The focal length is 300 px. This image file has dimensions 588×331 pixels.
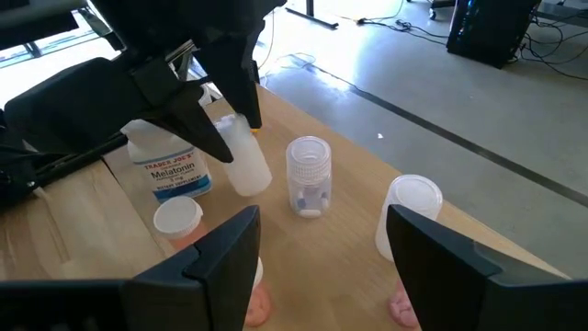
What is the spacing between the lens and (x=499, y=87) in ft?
6.781

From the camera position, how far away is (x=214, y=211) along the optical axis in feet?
0.831

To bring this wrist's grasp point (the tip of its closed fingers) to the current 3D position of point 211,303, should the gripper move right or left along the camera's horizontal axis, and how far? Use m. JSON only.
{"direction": "left", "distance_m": 0.029}

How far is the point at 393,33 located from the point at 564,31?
4.231ft

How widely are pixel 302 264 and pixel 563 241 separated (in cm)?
155.3

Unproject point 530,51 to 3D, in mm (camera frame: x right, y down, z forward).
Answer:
(1804, -890, 2300)

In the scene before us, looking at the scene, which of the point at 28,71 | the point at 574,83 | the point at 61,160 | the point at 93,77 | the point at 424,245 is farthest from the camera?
the point at 28,71

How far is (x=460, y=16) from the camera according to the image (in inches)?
90.30

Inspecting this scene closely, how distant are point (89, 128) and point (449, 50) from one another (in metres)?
2.849

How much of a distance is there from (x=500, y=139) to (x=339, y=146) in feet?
5.929

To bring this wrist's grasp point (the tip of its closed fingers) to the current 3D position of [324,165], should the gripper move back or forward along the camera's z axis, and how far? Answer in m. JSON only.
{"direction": "forward", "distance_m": 0.098}

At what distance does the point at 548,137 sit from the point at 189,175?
212.7cm

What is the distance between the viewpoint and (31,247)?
40.7 centimetres

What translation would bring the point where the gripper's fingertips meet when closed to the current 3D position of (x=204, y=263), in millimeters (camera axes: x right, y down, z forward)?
(-31, 3, -45)

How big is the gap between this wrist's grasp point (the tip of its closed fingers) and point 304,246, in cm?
12.4

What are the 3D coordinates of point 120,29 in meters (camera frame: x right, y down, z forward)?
(-0.096, -0.073, 0.159)

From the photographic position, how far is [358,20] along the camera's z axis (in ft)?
9.689

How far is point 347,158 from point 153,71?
184mm

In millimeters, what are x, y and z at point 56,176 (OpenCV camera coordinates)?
(-407, 18, 494)

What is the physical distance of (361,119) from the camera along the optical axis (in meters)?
1.897

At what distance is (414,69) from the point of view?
228.4cm

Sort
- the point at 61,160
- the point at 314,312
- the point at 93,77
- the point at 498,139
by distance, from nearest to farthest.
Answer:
1. the point at 93,77
2. the point at 314,312
3. the point at 61,160
4. the point at 498,139

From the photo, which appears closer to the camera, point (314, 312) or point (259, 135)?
point (314, 312)

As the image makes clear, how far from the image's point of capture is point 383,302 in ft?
0.639

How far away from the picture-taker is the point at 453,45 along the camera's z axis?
242.4cm

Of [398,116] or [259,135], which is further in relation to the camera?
[398,116]

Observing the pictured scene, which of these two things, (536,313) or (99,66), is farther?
(99,66)
